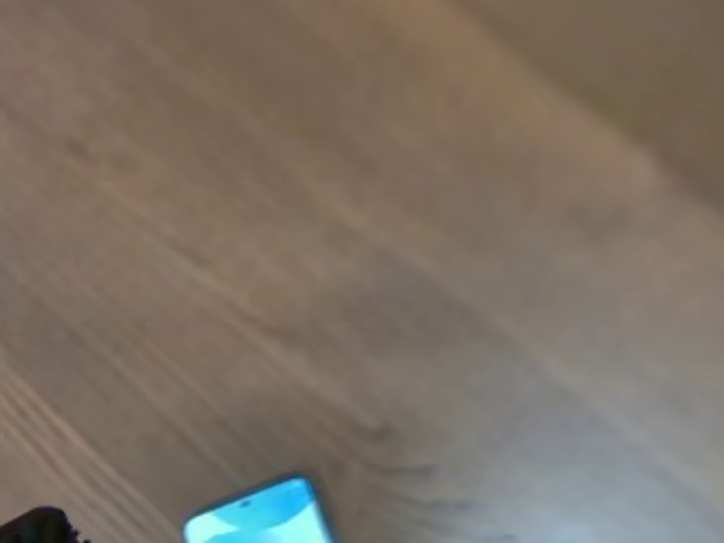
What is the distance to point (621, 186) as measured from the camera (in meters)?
0.465

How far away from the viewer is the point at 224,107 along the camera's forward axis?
0.492 meters

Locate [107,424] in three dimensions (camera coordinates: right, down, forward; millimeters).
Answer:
(-147, 89, 428)

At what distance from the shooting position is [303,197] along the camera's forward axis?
1.539 ft

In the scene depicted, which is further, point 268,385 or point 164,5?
point 164,5

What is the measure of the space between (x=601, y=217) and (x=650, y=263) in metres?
0.043

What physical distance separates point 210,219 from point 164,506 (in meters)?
0.175

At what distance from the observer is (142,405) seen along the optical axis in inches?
16.95

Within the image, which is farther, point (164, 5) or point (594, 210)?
point (164, 5)

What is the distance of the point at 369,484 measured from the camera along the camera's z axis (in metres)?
0.411

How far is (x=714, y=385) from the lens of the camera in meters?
0.422

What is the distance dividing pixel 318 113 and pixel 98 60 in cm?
15.4

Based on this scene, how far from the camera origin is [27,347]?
444 millimetres

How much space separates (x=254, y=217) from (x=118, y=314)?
10.1 cm

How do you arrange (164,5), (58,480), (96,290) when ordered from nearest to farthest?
(58,480)
(96,290)
(164,5)

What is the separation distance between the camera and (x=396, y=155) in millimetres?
477

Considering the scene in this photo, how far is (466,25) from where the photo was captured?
1.662 feet

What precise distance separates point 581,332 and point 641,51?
0.696 ft

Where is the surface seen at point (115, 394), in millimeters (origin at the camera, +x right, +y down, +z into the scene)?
(-143, 72, 433)

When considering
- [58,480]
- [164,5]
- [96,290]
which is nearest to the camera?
[58,480]

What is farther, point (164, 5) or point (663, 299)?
point (164, 5)

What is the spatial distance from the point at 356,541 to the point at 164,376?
149mm

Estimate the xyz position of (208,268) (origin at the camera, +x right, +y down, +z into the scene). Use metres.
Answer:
(-0.094, -0.002, 0.456)
